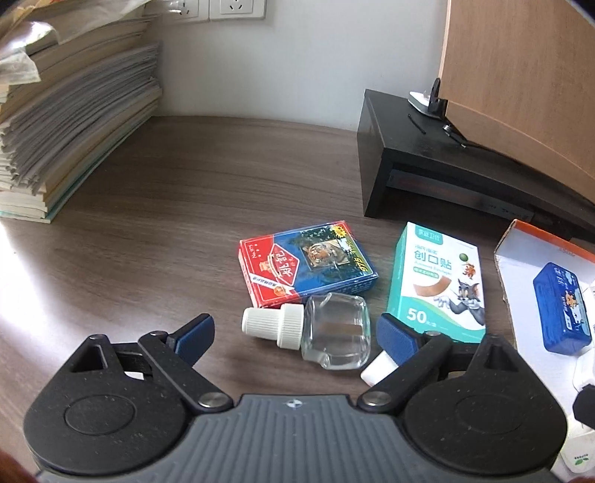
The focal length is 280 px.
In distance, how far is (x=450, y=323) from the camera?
0.155m

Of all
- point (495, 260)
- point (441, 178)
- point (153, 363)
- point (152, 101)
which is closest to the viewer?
point (153, 363)

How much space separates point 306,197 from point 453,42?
0.232m

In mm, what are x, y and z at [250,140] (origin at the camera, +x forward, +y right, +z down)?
(344, -61, -151)

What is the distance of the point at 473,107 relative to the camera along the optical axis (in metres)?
0.218

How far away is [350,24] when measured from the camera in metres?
0.278

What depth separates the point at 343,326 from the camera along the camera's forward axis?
0.153 meters

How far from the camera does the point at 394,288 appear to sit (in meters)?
0.191

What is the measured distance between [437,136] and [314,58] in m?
0.214

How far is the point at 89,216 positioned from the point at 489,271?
0.415 m

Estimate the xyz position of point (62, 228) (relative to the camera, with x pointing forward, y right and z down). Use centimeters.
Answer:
(21.8, -25.0, -2.7)

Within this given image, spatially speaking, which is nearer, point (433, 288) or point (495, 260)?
point (433, 288)

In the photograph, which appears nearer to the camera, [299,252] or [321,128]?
[299,252]

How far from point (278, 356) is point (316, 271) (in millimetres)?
62

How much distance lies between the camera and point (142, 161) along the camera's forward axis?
0.983 feet

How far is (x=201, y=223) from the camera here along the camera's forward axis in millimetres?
236

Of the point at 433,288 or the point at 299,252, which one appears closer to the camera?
the point at 433,288

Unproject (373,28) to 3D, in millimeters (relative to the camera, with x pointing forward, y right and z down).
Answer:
(276, 106, -310)

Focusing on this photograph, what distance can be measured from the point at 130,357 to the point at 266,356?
0.314 ft

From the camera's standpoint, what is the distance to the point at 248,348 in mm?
168

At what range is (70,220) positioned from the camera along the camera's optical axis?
0.226 metres

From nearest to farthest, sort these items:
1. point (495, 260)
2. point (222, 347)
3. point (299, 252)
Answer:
1. point (222, 347)
2. point (299, 252)
3. point (495, 260)

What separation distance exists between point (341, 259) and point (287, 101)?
0.996ft
